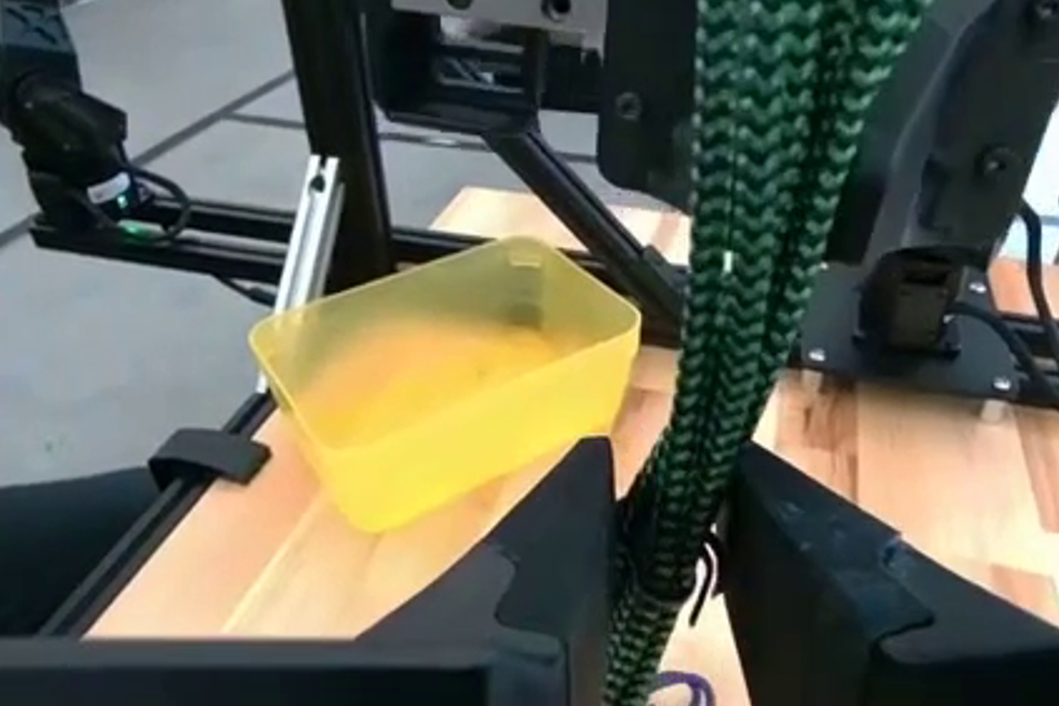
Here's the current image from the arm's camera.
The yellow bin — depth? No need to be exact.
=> around 20 inches
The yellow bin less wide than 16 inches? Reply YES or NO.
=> YES
